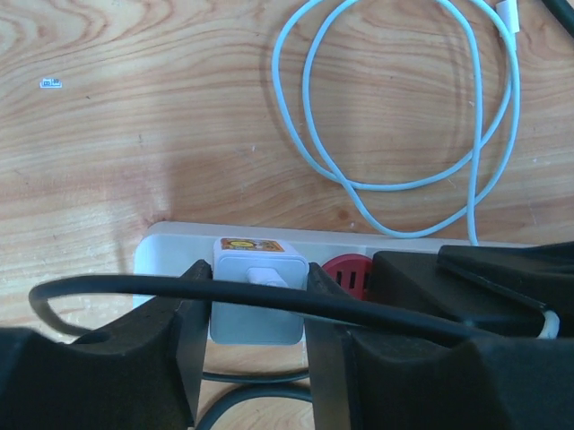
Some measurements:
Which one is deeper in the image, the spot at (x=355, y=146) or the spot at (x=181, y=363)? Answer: The spot at (x=355, y=146).
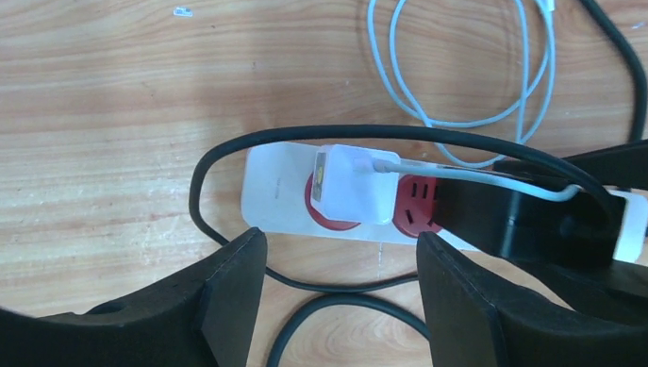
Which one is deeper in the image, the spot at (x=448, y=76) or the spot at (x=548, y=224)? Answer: The spot at (x=448, y=76).
